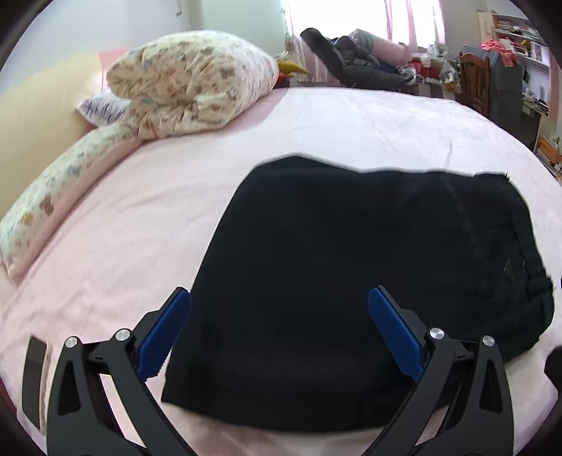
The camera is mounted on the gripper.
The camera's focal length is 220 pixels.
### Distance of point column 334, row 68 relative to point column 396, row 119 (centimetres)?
Estimated: 111.0 cm.

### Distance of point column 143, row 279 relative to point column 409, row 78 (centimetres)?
Estimated: 185.6 cm.

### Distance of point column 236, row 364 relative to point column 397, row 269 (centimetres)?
Estimated: 12.4 cm.

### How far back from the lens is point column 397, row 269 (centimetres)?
13.5 cm, roughly.

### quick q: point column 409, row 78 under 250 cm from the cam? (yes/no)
yes

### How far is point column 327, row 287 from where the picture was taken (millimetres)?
The depth is 134 mm.

